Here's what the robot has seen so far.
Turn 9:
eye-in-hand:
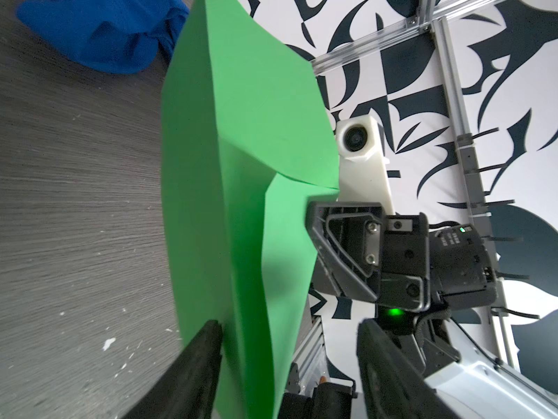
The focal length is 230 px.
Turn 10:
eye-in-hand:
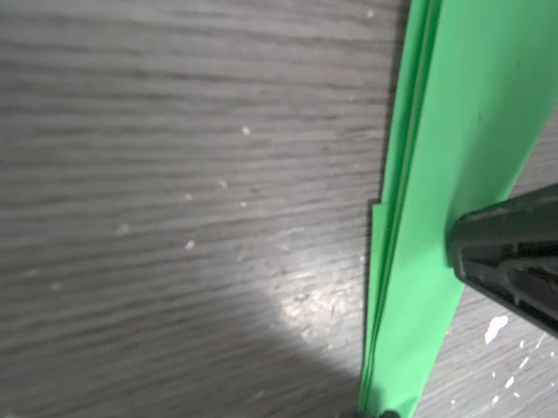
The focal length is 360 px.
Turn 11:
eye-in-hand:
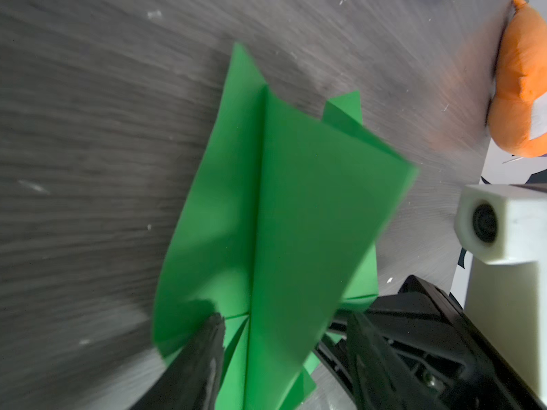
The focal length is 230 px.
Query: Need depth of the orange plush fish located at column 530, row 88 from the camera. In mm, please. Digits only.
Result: 307
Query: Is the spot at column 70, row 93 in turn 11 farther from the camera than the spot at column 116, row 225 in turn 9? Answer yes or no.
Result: no
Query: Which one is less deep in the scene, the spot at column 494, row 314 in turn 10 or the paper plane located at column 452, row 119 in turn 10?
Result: paper plane located at column 452, row 119 in turn 10
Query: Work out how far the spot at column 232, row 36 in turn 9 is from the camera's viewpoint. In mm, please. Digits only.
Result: 102
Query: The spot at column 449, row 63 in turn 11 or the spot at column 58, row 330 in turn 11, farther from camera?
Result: spot at column 449, row 63 in turn 11
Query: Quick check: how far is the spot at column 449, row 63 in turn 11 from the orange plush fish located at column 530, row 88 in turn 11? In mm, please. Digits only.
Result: 212
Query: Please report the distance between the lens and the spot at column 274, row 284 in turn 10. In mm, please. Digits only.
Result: 75
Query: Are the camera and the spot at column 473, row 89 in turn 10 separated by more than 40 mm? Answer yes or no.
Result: yes
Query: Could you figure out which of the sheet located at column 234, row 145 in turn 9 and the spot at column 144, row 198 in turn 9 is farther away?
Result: spot at column 144, row 198 in turn 9
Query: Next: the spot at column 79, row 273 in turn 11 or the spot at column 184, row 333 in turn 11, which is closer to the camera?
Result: spot at column 79, row 273 in turn 11
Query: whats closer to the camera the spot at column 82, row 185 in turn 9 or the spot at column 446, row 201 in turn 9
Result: spot at column 82, row 185 in turn 9
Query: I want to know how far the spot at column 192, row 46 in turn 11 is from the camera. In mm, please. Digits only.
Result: 77
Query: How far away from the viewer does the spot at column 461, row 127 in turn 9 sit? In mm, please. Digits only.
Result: 571
